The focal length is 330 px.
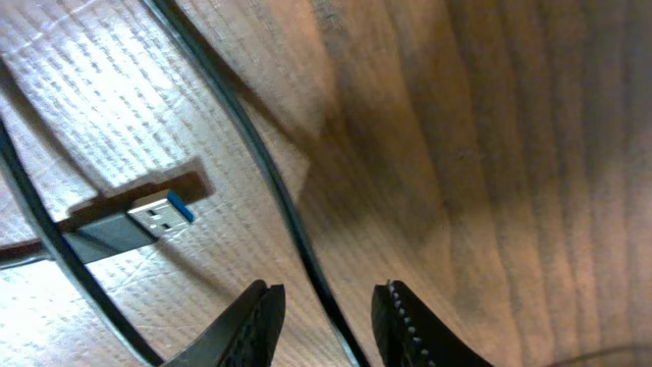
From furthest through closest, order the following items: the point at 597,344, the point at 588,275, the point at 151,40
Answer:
the point at 597,344 > the point at 588,275 > the point at 151,40

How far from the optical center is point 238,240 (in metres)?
0.11

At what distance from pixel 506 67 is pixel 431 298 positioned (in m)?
0.09

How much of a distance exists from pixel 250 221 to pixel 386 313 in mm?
50

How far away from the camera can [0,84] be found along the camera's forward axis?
81 millimetres

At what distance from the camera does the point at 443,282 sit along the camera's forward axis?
0.415 feet

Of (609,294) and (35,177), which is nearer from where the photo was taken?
(35,177)

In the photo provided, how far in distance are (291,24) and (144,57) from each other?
3.8cm

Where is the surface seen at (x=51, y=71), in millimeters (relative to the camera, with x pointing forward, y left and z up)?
(81, 69, 28)

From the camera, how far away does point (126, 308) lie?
11.7 centimetres

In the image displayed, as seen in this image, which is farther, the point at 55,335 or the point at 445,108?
the point at 55,335

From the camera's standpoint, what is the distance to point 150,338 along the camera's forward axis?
125 millimetres

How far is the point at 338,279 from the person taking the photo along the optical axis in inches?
4.75

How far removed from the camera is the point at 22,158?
0.09 metres

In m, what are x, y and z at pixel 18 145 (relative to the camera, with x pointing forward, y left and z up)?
(0.088, 0.083, 0.010)

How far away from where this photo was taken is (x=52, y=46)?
7.9cm

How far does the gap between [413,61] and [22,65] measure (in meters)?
0.10

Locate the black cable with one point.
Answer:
(280, 194)
